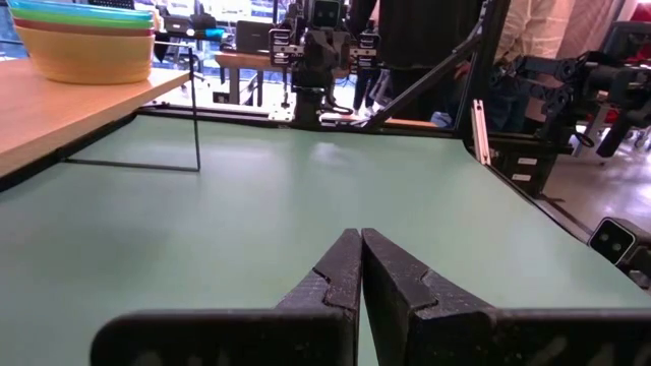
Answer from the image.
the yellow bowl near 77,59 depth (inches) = 12.2
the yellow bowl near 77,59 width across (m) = 0.045
